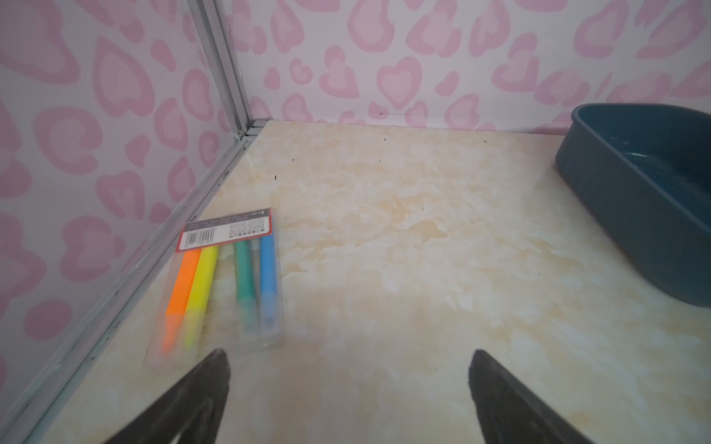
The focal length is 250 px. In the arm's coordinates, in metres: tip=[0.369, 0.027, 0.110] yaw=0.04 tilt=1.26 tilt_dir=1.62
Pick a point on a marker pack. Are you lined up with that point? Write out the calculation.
Marker pack: pixel (223, 300)
Where the gripper would land if lowered vertically: (345, 420)
Error right in the picture ≈ -0.108 m
Error up in the picture ≈ 0.081 m
Picture right, in the arm's axes = (cos(yaw), sin(yaw)) = (cos(0.04), sin(0.04)) = (0.999, 0.040)
Picture up, in the arm's axes = (-sin(yaw), cos(yaw)) = (-0.040, 0.999)
Move = error right · picture right + error up · picture up = -0.108 · (0.999, 0.040) + 0.081 · (-0.040, 0.999) = (-0.111, 0.077) m
Goal = tip + move = (0.369, 0.027) + (-0.111, 0.077) = (0.258, 0.104) m
Length of the move = √((-0.111)² + 0.077²) = 0.135 m
Lined up (within 0.02 m)? 0.135 ≥ 0.02, so no
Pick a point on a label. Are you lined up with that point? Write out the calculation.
Label: pixel (227, 232)
Where the gripper would land if lowered vertically: (345, 420)
Error right in the picture ≈ -0.119 m
Error up in the picture ≈ 0.143 m
Picture right, in the arm's axes = (cos(yaw), sin(yaw)) = (cos(0.04), sin(0.04)) = (0.999, 0.040)
Picture up, in the arm's axes = (-sin(yaw), cos(yaw)) = (-0.040, 0.999)
Move = error right · picture right + error up · picture up = -0.119 · (0.999, 0.040) + 0.143 · (-0.040, 0.999) = (-0.125, 0.138) m
Goal = tip + move = (0.369, 0.027) + (-0.125, 0.138) = (0.244, 0.165) m
Length of the move = √((-0.125)² + 0.138²) = 0.186 m
Lined up (within 0.02 m)? 0.186 ≥ 0.02, so no
